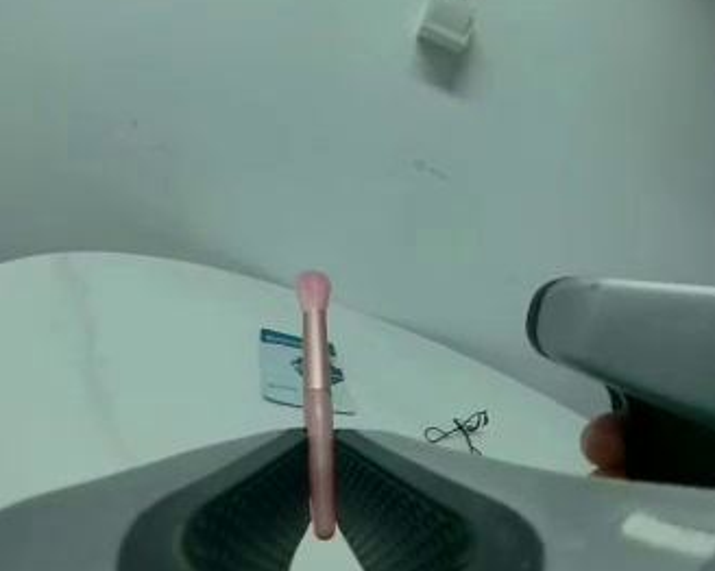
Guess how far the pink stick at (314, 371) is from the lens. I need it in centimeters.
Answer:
12.0
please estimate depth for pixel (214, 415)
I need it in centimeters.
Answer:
28.4
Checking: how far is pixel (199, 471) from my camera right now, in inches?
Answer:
2.9
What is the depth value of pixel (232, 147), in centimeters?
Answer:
54.4
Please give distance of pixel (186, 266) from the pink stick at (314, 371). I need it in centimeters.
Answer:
51.2
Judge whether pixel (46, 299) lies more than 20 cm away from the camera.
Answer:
yes
